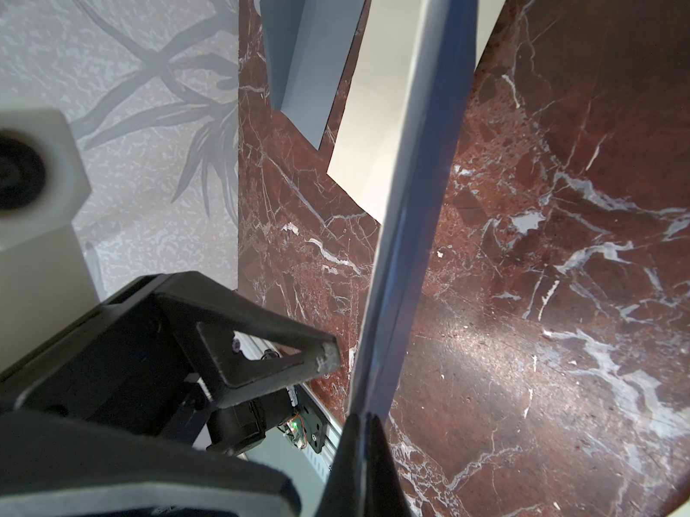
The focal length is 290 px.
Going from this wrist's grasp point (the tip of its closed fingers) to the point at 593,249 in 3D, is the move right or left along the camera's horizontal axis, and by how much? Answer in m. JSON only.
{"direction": "right", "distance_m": 0.157}

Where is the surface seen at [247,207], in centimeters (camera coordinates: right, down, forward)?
(-19.1, -9.3, 58.9)

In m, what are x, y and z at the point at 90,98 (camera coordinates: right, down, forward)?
(-0.402, -0.237, 0.485)

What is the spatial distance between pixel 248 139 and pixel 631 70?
531 mm

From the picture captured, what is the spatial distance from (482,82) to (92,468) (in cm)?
28.6

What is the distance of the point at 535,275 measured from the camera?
0.21 m

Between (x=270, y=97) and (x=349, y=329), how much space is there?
1.075 ft

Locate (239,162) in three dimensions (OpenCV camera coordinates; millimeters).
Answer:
(-209, -178, 592)

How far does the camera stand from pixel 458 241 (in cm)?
25.5

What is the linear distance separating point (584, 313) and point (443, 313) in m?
0.11

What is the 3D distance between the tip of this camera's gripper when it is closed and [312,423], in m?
0.44

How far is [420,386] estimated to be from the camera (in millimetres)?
307

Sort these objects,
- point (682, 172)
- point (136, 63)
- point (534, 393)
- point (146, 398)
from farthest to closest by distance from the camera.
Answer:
point (136, 63) > point (534, 393) > point (682, 172) > point (146, 398)

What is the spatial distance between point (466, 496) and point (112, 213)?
67.6 cm

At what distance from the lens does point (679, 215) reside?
15.1 centimetres

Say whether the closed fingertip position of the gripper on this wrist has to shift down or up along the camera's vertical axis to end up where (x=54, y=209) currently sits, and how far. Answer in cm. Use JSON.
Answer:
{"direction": "up", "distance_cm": 6.5}

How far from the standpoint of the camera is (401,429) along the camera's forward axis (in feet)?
1.10

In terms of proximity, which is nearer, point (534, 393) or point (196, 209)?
point (534, 393)

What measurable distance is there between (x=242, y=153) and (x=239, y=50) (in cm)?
16.3

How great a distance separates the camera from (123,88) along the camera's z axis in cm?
50.5

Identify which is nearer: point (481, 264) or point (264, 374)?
point (264, 374)

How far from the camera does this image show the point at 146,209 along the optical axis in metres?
0.58

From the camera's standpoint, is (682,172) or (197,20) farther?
(197,20)

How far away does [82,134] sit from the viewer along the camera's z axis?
495 millimetres

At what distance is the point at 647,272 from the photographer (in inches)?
6.43

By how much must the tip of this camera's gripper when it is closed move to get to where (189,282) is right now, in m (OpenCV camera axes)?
(-0.077, -0.041, 0.045)

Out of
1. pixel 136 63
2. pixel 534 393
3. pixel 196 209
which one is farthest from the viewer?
pixel 196 209
